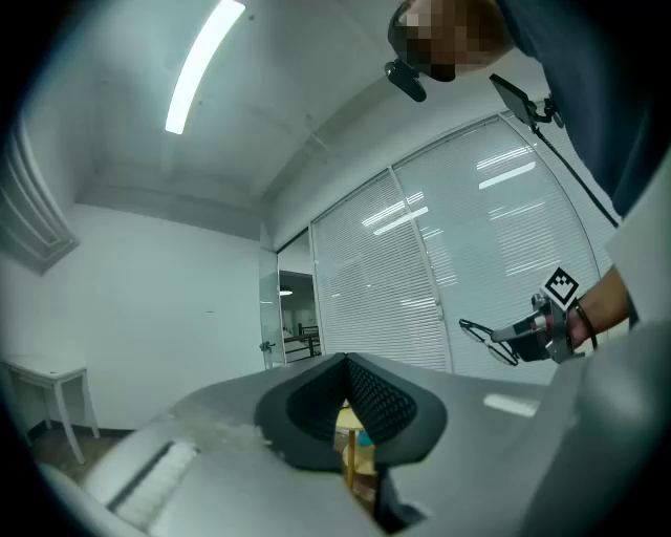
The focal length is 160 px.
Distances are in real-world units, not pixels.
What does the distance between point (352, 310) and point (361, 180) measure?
1.238 meters

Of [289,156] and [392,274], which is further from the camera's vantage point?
[289,156]

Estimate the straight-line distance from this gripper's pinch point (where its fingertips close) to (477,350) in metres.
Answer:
1.177

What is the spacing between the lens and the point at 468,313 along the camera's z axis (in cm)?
82.6

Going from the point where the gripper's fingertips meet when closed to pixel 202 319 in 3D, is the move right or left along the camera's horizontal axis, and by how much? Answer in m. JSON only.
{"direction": "left", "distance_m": 1.677}

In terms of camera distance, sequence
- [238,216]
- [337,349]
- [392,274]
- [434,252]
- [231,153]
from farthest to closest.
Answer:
1. [238,216]
2. [231,153]
3. [337,349]
4. [392,274]
5. [434,252]

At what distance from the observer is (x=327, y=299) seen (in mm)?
1598

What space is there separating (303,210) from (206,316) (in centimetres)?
184.8

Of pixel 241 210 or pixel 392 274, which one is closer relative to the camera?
pixel 392 274

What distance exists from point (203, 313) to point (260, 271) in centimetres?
100.4

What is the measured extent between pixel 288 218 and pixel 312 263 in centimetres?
91.3

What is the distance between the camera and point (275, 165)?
1996 millimetres

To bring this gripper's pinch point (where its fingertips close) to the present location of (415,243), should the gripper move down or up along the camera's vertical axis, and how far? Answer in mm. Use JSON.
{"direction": "up", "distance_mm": 252}

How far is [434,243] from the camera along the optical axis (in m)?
1.003

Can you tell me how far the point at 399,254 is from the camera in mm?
1176

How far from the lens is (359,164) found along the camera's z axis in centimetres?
144.8

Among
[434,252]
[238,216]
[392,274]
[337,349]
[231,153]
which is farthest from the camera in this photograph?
[238,216]

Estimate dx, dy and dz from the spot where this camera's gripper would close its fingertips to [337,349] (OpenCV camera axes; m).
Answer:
(-0.026, 0.725, 1.338)

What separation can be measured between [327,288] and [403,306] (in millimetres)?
775

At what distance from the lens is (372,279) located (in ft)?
4.293

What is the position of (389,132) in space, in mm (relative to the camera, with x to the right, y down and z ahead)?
(499, -1362, 1229)

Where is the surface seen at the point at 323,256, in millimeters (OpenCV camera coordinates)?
(-168, -151, 1702)

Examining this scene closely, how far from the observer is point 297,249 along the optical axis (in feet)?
10.656

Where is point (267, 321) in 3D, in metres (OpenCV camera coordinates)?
(-0.783, 0.565, 1.611)

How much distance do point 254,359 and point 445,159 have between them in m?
3.049

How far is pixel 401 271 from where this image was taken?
45.59 inches

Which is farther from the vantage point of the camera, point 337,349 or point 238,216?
point 238,216
